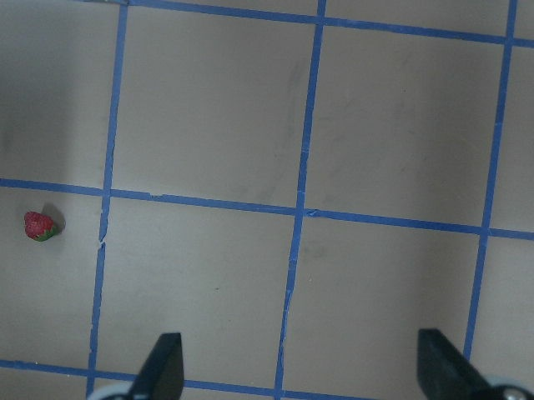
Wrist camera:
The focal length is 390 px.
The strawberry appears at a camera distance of 18 inches.
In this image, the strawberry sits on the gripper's left.
